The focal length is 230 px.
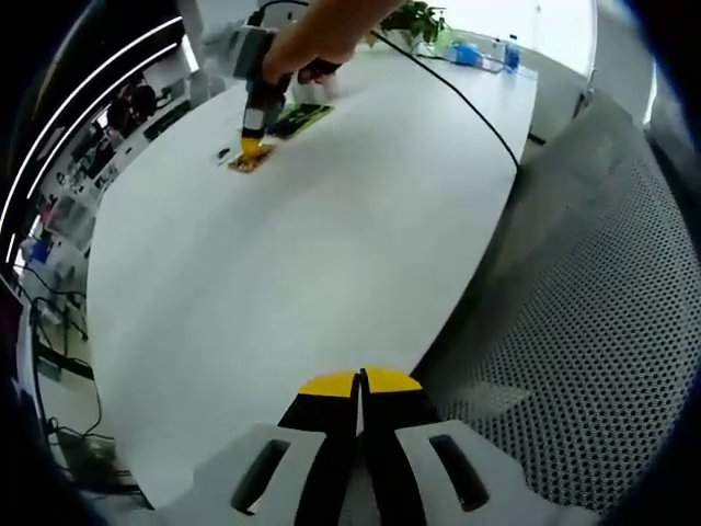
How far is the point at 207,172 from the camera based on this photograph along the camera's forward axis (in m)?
0.29

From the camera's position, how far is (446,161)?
23.0 centimetres

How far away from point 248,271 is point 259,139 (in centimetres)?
17.6

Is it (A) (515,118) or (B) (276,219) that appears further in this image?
(A) (515,118)

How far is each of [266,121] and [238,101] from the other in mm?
511

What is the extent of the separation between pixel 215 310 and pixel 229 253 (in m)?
0.06

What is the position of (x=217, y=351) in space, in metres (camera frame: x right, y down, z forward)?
(-0.108, 0.069, 0.150)

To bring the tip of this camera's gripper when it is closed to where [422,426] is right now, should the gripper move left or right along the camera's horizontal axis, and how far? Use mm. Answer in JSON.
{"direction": "right", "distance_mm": 24}

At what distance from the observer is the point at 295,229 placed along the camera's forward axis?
7.92 inches

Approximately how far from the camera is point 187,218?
0.24m

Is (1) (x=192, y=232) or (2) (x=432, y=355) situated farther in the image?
(1) (x=192, y=232)

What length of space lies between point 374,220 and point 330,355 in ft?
0.38

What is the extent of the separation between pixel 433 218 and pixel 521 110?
44.4cm

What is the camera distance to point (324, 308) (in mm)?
160

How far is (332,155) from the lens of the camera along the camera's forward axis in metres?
0.26

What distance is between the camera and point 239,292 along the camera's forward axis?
0.17 metres

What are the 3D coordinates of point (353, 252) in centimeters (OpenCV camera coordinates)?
(-0.1, -0.8, 18.1)

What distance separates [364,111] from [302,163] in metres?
0.16

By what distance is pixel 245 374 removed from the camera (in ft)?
0.46

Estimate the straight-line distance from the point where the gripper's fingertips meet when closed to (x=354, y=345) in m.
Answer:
0.02

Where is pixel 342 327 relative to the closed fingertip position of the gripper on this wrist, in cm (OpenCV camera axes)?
(-0.6, -0.8, 2.8)

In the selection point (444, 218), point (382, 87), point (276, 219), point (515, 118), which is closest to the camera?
point (444, 218)

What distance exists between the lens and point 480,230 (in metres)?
0.18

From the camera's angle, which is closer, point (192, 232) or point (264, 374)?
point (264, 374)

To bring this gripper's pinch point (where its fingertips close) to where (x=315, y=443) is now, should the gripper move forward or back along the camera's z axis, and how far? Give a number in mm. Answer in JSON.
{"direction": "back", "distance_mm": 70}

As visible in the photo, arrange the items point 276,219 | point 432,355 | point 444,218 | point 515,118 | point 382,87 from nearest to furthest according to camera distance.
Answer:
point 432,355 → point 444,218 → point 276,219 → point 515,118 → point 382,87

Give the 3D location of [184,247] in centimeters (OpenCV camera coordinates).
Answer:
(-19.4, -1.8, 21.3)
